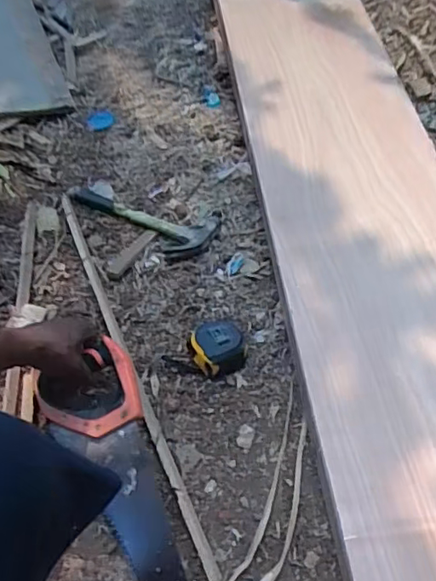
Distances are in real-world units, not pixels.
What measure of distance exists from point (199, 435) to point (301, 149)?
58.3 centimetres

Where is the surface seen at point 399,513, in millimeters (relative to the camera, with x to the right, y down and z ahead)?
(213, 260, 639)

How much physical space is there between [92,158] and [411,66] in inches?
27.86

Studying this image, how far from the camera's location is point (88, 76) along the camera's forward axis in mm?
1335

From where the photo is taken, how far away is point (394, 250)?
912 mm

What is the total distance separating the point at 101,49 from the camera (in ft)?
4.715

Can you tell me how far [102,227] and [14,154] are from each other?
11.02 inches

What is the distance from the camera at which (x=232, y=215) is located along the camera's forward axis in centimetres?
105.0

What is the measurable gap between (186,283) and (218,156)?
1.082 ft

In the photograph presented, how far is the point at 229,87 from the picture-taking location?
1294 millimetres

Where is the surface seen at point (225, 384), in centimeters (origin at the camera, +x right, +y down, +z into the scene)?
(1.1, 13.5, 80.5)

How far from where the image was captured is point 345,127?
1089mm

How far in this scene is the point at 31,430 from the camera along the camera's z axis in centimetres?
36.3

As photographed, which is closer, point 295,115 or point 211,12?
point 295,115

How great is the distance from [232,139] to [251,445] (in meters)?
0.671

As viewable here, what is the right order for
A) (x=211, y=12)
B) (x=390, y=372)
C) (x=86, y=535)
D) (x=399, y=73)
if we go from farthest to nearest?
(x=211, y=12)
(x=399, y=73)
(x=390, y=372)
(x=86, y=535)

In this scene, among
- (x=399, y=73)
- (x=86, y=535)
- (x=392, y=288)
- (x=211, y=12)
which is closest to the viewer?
(x=86, y=535)

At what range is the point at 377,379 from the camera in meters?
0.760

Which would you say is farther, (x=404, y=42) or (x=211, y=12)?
(x=211, y=12)

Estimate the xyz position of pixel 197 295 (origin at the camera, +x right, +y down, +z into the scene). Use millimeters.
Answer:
(-33, 9, 924)

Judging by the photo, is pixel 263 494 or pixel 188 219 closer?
pixel 263 494

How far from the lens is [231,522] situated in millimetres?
675

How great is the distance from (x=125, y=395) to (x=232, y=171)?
55.3 cm
